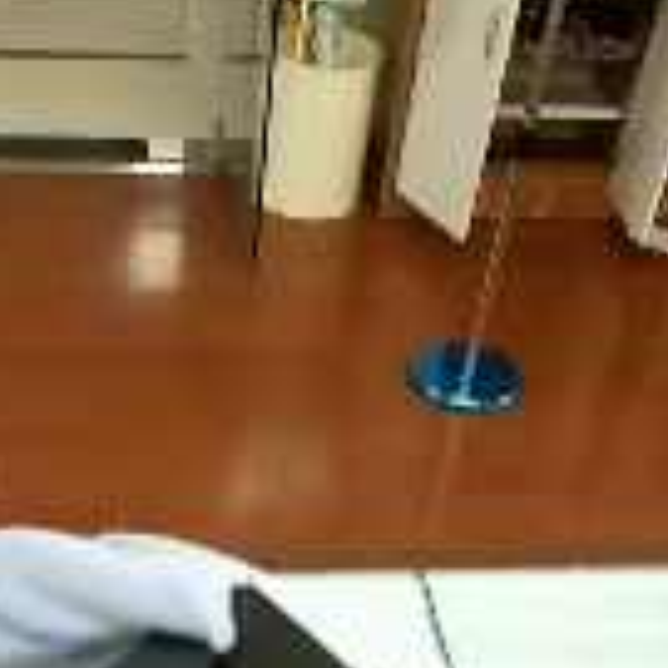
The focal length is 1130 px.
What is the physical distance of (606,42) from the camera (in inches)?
60.37

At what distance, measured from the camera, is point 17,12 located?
1.57 metres

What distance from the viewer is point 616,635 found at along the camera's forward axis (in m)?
0.84

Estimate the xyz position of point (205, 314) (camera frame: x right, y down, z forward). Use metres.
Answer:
(-0.165, -0.026, 1.452)

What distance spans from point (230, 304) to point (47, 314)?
0.775 feet

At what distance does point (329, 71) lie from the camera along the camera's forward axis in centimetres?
145.8

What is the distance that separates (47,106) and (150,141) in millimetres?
160

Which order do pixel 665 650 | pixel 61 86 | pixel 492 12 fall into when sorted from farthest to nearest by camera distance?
pixel 61 86, pixel 492 12, pixel 665 650

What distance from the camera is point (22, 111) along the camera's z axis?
163.4 cm

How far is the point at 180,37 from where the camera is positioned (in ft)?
5.33

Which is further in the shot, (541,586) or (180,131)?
(180,131)

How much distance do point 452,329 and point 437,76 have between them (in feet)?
1.03

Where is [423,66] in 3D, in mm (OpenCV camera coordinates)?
(106, -324, 1422)

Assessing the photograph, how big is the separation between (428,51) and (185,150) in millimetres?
457

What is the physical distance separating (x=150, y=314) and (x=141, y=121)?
1.240ft

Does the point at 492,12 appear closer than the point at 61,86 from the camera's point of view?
Yes

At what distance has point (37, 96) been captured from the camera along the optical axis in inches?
64.11

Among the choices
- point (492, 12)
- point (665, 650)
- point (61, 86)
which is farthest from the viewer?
point (61, 86)

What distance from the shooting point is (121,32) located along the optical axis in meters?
1.61

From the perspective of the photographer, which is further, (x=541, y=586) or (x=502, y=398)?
(x=502, y=398)

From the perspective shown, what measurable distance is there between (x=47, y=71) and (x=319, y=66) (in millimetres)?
425

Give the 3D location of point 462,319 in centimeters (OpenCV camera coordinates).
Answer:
(16.6, -1.9, 151.2)

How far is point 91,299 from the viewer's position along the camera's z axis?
4.748 feet
